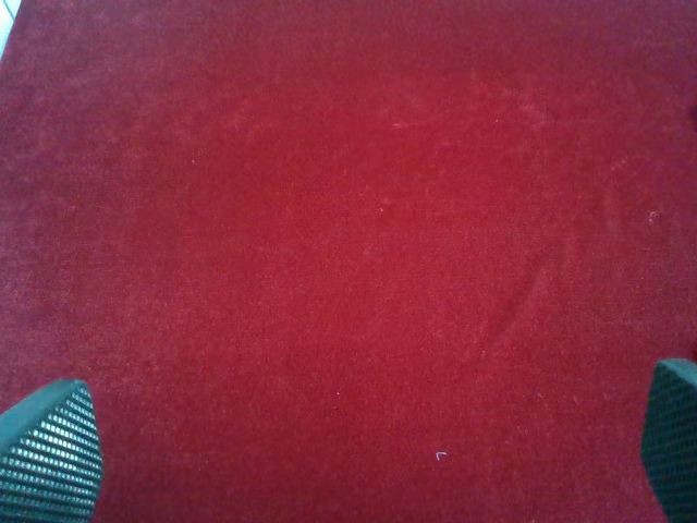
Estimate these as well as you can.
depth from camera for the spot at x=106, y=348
around 0.399 metres
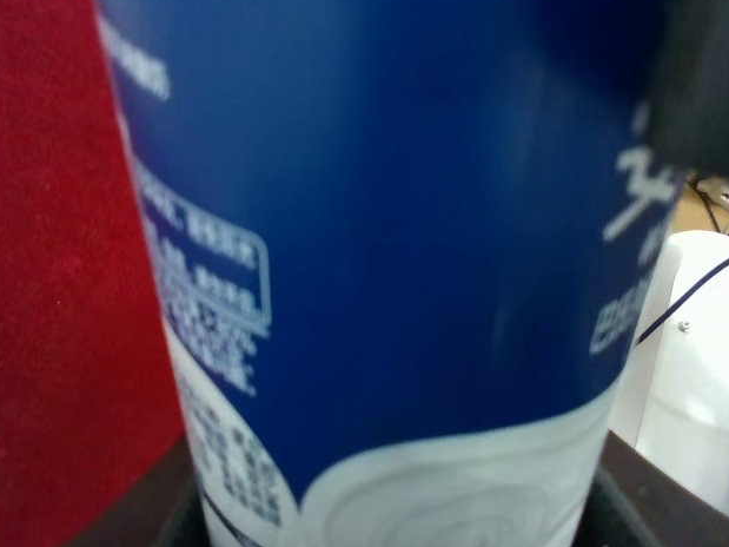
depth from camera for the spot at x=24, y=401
around 0.365 metres
